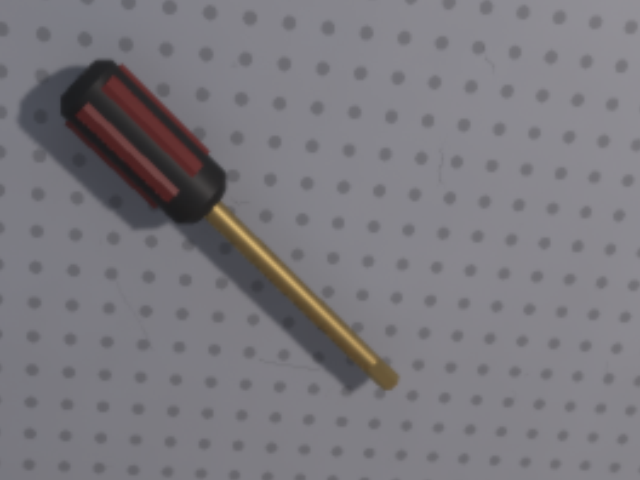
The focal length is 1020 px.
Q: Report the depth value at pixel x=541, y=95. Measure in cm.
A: 29 centimetres
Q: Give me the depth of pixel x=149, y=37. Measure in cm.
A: 27 centimetres
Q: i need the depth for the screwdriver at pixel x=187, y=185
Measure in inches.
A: 10 inches
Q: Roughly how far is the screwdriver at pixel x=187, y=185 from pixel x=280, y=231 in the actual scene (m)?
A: 0.04 metres
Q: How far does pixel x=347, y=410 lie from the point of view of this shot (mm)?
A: 309 millimetres
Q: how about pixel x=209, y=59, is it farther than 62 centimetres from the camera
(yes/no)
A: no
